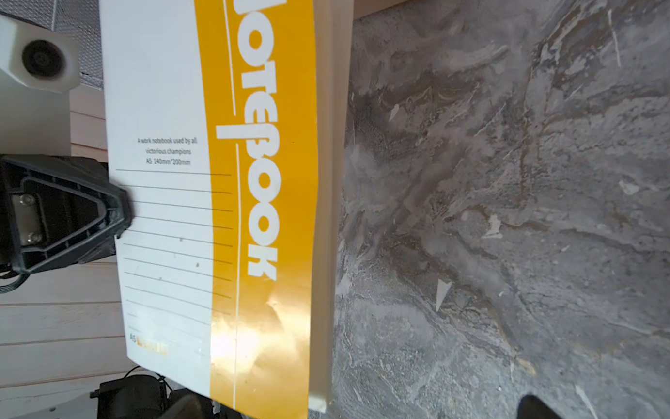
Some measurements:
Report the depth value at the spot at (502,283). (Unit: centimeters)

16.6

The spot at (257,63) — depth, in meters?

0.133

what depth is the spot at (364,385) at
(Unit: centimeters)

24.5

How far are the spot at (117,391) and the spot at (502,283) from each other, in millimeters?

467

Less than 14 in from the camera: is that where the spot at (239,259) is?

Yes.

